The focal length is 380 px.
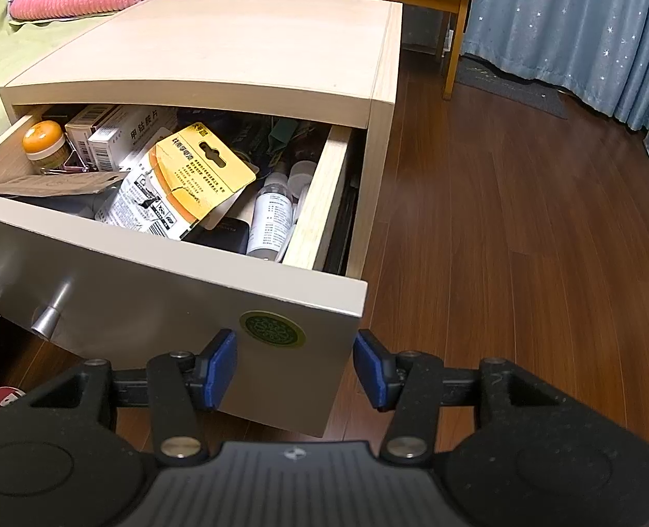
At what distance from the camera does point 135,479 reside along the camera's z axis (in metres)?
0.045

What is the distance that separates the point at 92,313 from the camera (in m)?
0.161

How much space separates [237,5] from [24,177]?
31.3cm

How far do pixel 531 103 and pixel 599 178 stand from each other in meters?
0.449

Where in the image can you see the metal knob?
(47, 320)

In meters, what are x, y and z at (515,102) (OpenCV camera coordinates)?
(0.762, -0.611, 1.276)

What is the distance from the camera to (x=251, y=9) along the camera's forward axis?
1.213 ft

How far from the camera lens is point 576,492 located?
0.131 feet

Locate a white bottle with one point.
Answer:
[272, 217]

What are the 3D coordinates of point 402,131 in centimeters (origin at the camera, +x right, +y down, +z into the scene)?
(23.2, -38.4, 106.5)

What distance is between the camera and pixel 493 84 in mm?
1338

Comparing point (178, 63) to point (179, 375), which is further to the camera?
point (178, 63)

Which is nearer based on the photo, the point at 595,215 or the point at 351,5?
the point at 351,5

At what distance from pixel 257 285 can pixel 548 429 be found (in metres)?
0.093

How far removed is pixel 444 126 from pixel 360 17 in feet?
2.739

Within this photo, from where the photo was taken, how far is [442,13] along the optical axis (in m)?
1.261

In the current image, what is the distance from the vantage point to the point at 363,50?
0.280 metres

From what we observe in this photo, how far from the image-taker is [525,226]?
844 millimetres

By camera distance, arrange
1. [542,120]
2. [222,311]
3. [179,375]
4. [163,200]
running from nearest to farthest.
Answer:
1. [179,375]
2. [222,311]
3. [163,200]
4. [542,120]
